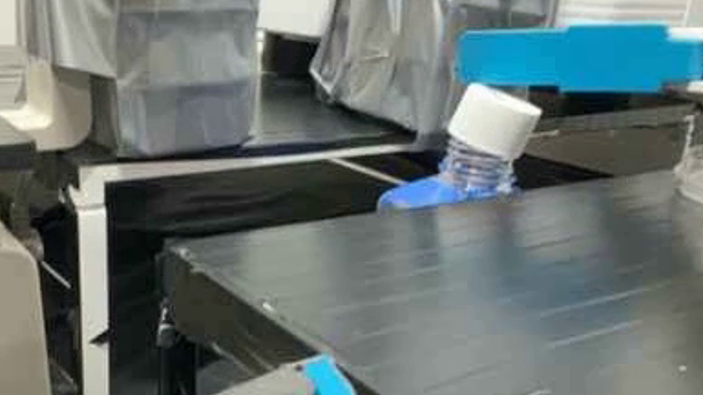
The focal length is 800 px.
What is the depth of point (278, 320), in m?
0.24
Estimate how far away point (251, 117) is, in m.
0.44
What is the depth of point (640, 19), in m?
0.52
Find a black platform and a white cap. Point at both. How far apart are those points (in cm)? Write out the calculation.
Black platform: at (581, 362), depth ≈ 22.3 cm
White cap: at (495, 121), depth ≈ 37.5 cm
Offset across the image ≈ 10.0 cm
Depth offset = 37.5 − 22.3 = 15.2 cm
Straight-line distance = √(offset across the image² + depth offset²) = √(10.0² + 15.2²) = 18.2 cm
